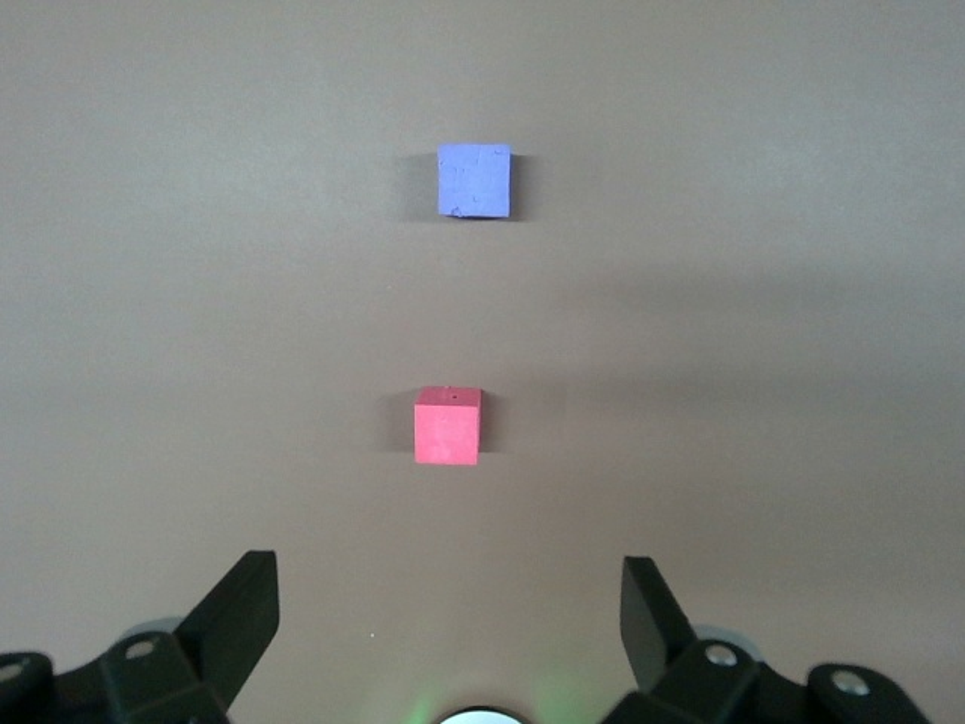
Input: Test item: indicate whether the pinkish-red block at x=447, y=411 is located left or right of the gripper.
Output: Easy: left.
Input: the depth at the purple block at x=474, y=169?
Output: Maybe 49.5 cm.
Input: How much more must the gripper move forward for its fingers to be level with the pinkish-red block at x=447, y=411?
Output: 38.4 cm or so.
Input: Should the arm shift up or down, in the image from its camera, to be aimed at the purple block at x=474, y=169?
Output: That's a move up.
